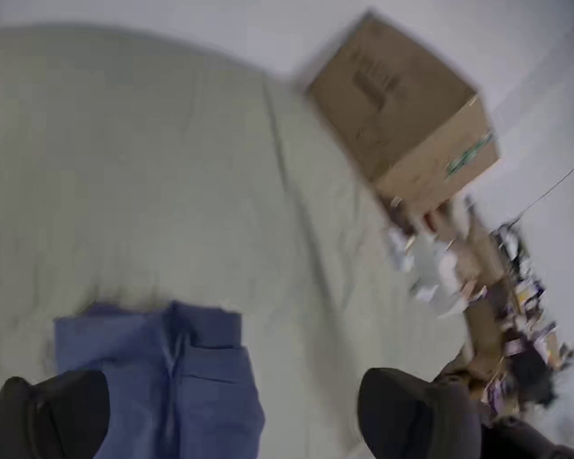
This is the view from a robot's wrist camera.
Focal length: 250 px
[request] Check whether the distance from the camera to the spot at pixel <347, 166> is below 60 in.
[reply] yes
[request] what depth is the spot at pixel <342, 51> at
[reply] 37.6 in
[request] Could you estimate how far the spot at pixel <59, 85> is from the camera?
[reply] 12.0 in
